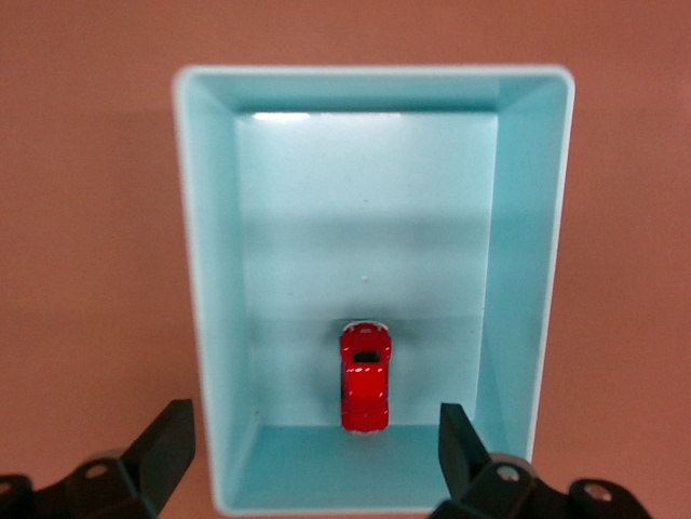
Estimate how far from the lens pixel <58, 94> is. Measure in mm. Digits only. 334
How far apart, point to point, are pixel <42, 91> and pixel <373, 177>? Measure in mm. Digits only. 276
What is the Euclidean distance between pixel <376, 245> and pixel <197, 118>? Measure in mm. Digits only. 177
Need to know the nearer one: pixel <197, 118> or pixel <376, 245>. pixel <197, 118>
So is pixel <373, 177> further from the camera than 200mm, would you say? Yes.
